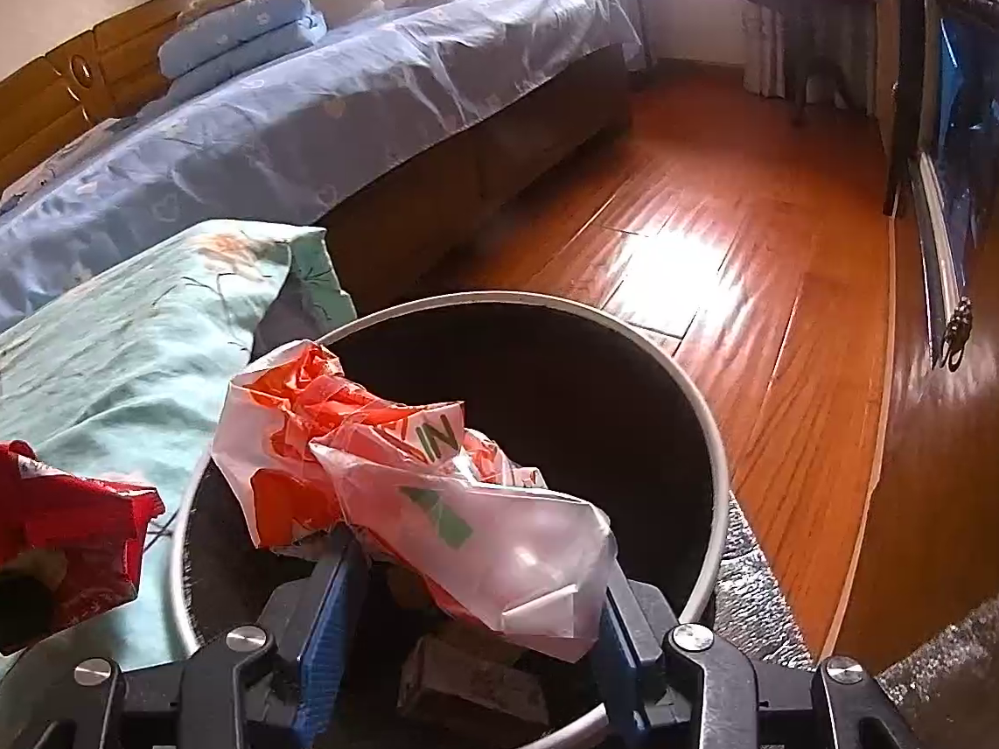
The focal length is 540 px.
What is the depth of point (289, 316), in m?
0.47
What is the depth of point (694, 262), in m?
0.98
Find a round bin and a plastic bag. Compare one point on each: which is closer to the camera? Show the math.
Round bin: at (575, 394), depth ~ 23.6 cm
Plastic bag: at (308, 450), depth ~ 11.9 cm
Depths: 11.9 < 23.6
Answer: plastic bag
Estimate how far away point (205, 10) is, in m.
1.29
